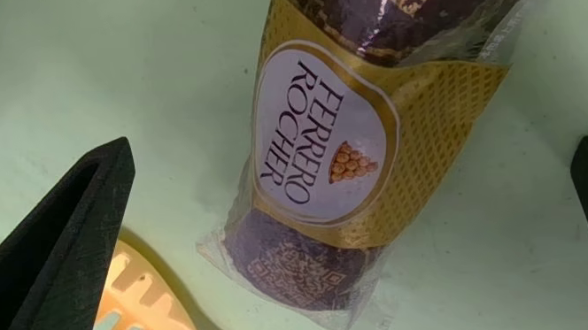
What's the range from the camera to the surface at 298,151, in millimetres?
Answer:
107
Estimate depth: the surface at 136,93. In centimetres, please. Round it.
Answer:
16
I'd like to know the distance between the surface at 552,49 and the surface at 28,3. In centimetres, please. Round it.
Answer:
14
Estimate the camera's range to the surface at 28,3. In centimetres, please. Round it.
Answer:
16
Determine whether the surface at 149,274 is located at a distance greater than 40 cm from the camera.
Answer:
No.
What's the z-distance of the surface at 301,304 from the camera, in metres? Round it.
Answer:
0.14
